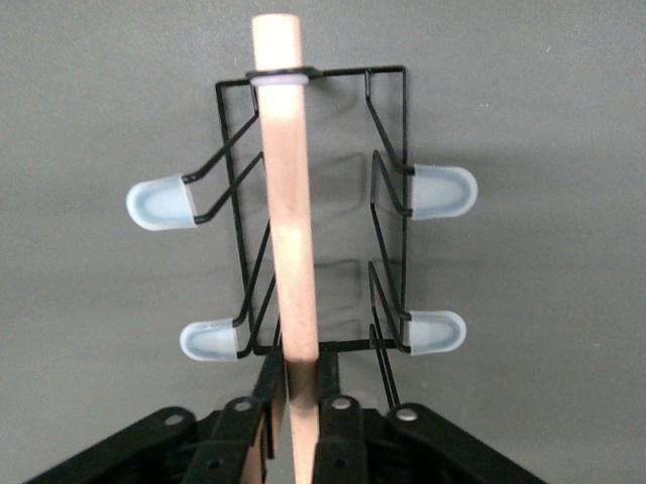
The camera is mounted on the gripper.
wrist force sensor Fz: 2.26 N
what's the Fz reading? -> 2.26 N
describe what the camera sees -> A black wire rack with translucent white tips on a grey surface, with a wooden dowel lying over it and black gripper fingers at the bottom.
Would the surface at (494,361) be farther from the viewpoint than the surface at (257,443)? -> Yes.
Which of these two is further from the camera: the surface at (578,51), the rod seen at (287,221)? -> The surface at (578,51).
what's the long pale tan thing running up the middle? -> A wooden dowel
Is the surface at (507,123) in excess of 0.6 meters from the lens? -> No.
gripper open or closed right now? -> Mostly closed
Report the depth value at the surface at (626,55). -> About 0.268 meters.
